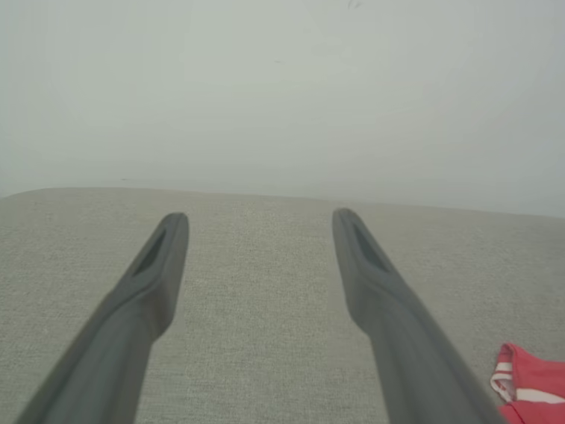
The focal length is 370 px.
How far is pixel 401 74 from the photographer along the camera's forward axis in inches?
23.20

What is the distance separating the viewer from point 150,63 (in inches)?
22.99

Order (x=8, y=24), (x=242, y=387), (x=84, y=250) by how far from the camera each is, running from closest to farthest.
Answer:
(x=242, y=387) → (x=84, y=250) → (x=8, y=24)

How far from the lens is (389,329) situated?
2.80 inches

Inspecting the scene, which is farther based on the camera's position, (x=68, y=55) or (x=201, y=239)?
(x=68, y=55)

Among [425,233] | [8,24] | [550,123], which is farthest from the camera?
[550,123]

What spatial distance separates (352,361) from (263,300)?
0.294 feet

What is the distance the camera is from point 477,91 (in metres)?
0.60

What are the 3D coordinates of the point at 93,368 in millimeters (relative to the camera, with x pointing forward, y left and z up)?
(62, 32, -27)

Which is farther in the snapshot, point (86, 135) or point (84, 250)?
point (86, 135)

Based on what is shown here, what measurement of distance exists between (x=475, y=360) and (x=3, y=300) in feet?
1.27

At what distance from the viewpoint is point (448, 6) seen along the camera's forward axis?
539mm

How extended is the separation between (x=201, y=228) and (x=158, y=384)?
19.8 centimetres

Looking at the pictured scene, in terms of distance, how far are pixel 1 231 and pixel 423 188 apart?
0.66m

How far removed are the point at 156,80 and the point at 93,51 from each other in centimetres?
10.7

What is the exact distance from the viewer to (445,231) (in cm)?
45.5

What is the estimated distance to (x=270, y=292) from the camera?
0.33m

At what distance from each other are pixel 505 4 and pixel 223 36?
437mm

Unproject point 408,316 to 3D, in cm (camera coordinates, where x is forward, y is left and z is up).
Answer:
(7.1, -2.4, -2.0)

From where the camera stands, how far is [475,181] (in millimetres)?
688

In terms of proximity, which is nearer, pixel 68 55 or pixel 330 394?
pixel 330 394

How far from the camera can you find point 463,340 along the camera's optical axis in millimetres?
300

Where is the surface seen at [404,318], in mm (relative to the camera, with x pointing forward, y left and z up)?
(71, -23, -20)
